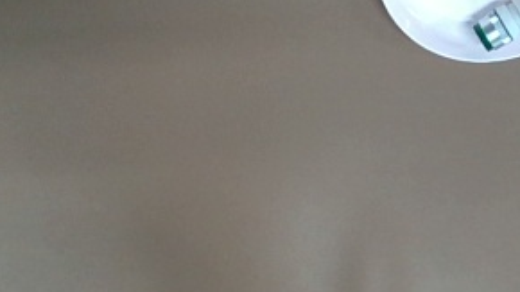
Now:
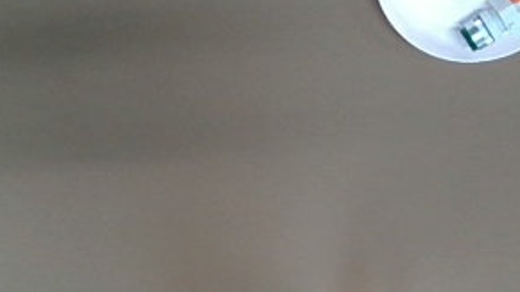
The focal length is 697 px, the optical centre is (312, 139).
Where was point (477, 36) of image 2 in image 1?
[493, 35]
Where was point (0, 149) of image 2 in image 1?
out of view
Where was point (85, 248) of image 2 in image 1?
[59, 254]
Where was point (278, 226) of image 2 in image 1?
[269, 229]
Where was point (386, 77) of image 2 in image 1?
[388, 76]
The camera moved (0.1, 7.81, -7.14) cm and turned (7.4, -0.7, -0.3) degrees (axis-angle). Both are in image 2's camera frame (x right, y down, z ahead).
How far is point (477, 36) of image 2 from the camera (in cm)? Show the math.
Same point in image 1: (493, 35)
Lens distortion: small
With the camera's turn undone = (493, 35) rotated by (-7.4, 0.7, 0.3) degrees = (500, 127)
Parallax in y = 127 - 36 = 91 px
Pixels from centre = 127 - 139 = -12 px
Depth = (focal length * move down - pixels from centre * move ahead) / parallax = (697 * 7.81 - (-12) * (-7.14)) / 91 = (5443.57 - 85.68) / 91 = 5357.89 / 91 = 58.9 cm
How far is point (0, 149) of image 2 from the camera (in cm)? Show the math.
Same point in image 1: out of view, so can't triangulate
Depth: about 64.6 cm
